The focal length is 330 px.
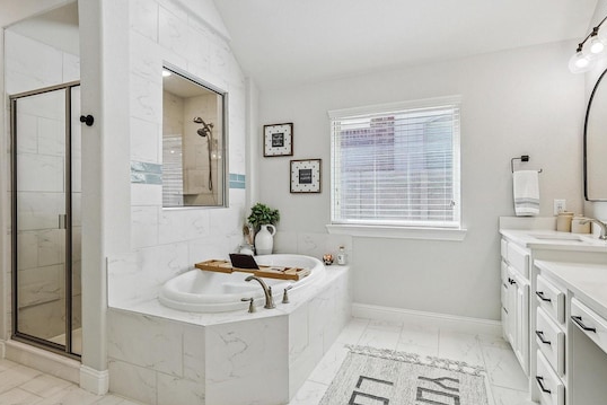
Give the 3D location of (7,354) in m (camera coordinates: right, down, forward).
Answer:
(-2.20, 1.13, 2.39)

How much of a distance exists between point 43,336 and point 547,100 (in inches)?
167

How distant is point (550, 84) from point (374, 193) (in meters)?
1.62

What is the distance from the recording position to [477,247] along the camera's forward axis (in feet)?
9.35

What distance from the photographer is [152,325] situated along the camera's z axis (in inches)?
73.7

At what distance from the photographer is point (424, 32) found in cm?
277

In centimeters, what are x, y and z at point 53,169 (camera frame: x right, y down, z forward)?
(-192, -25, 249)

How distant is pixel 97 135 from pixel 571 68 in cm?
322

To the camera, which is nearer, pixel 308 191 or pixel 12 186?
pixel 12 186

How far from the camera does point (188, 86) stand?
2.79 meters

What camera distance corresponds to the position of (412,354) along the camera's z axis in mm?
2480

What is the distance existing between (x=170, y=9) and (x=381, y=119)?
78.9 inches

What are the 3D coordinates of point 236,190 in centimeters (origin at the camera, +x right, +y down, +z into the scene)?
(-68, -12, 333)

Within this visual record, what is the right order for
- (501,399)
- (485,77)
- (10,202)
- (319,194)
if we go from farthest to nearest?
(319,194), (485,77), (10,202), (501,399)

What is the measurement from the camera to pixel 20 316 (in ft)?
7.97

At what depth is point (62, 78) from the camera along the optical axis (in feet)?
9.02

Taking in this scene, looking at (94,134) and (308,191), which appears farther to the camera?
(308,191)

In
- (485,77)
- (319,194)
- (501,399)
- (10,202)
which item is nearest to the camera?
(501,399)

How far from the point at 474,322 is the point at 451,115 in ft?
5.91

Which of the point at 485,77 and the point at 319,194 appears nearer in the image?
the point at 485,77

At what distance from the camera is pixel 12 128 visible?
2.39 m

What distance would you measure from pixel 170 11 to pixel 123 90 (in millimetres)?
848

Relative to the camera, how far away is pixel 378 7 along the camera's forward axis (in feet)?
8.78
